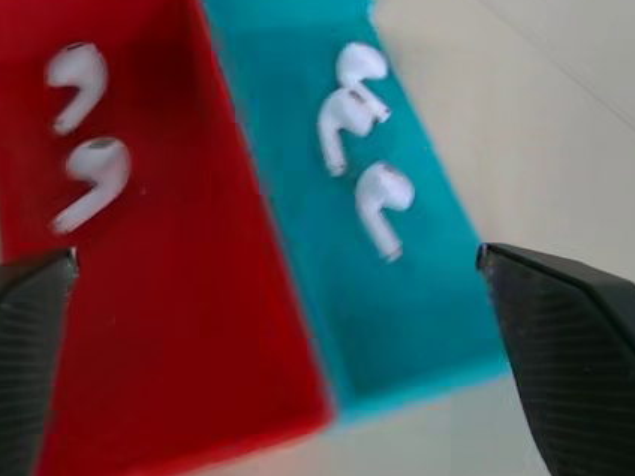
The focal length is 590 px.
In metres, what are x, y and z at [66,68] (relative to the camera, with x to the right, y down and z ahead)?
(-0.090, -0.061, 0.201)

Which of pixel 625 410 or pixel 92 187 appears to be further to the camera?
pixel 92 187

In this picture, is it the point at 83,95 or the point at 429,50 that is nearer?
the point at 83,95

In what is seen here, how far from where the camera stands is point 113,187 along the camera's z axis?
189mm

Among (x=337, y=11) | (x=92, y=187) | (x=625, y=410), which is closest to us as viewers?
(x=625, y=410)

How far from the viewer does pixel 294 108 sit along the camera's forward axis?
228 millimetres

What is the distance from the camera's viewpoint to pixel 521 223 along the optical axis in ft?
0.76

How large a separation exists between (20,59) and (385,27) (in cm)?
15.5

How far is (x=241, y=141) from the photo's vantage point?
7.07 inches

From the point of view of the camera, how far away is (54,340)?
8.6 cm

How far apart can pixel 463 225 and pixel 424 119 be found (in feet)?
0.16

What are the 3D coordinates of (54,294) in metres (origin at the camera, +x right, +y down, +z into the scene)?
(-0.040, 0.009, 0.087)

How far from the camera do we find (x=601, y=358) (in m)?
0.07

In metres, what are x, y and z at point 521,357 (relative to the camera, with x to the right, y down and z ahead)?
(0.030, 0.018, 0.093)

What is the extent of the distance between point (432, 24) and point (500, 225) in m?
0.10

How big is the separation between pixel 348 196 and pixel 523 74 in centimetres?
11.5

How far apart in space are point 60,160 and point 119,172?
0.082 ft

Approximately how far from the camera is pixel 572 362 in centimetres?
7.9

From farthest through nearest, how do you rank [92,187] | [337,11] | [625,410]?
[337,11], [92,187], [625,410]

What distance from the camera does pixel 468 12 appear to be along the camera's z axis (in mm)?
283

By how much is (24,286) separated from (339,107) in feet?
0.54

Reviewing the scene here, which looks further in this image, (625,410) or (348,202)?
(348,202)

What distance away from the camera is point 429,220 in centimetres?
21.9
